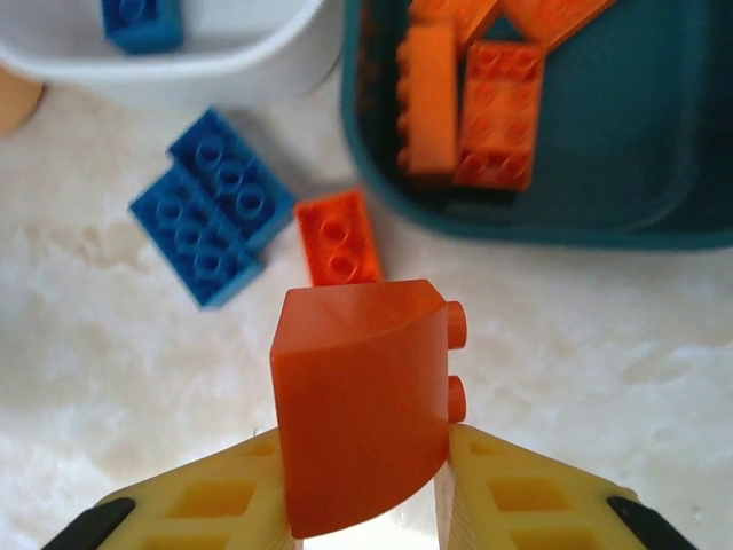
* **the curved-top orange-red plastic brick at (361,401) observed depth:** 0.067 metres
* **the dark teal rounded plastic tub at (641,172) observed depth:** 0.204 metres
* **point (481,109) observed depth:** 0.195 metres
